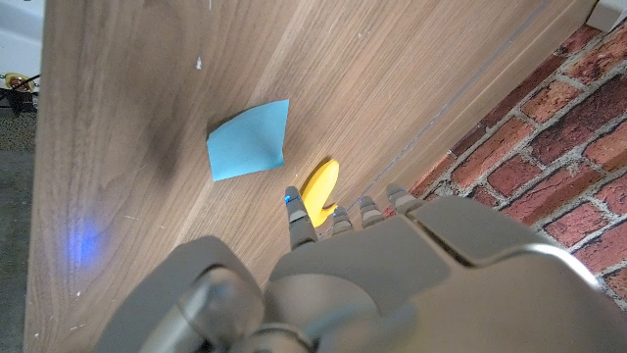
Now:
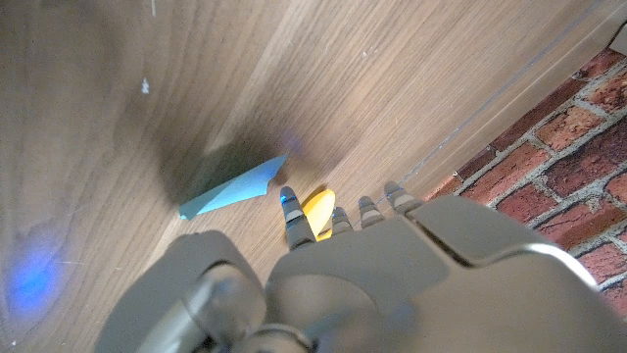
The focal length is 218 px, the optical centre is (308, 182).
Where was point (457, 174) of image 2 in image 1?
[450, 152]
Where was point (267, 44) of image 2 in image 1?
[285, 28]
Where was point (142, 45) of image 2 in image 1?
[200, 31]
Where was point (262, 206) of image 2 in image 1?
[276, 174]
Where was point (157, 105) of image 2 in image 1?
[205, 78]
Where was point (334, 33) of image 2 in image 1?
[335, 18]
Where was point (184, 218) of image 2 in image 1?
[215, 181]
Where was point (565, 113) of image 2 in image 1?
[548, 87]
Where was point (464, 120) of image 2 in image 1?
[452, 96]
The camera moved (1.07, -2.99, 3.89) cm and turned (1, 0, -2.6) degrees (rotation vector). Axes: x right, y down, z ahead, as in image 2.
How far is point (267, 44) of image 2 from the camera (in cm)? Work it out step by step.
Same point in image 1: (285, 28)
Lens distortion: small, but non-square pixels can throw off triangulation
Estimated depth ≈ 12.2 cm
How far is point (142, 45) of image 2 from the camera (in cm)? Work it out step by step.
Same point in image 1: (200, 31)
Lens distortion: small, but non-square pixels can throw off triangulation
Estimated depth ≈ 9.6 cm
